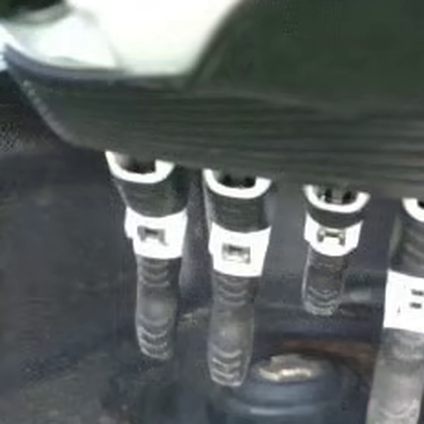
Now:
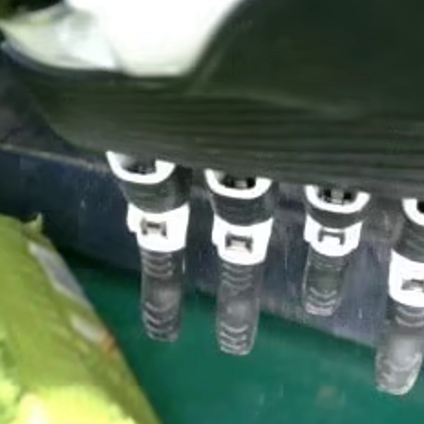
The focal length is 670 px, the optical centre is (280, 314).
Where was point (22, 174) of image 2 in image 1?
out of view
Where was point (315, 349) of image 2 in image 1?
out of view
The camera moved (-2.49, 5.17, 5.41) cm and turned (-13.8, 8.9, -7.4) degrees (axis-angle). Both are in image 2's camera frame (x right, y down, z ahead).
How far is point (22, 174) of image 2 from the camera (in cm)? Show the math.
Match in image 1: out of view, so can't triangulate
Depth by eye ~ 25.0 cm
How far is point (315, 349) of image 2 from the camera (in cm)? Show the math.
Match in image 1: out of view, so can't triangulate
Depth by eye ~ 22.4 cm
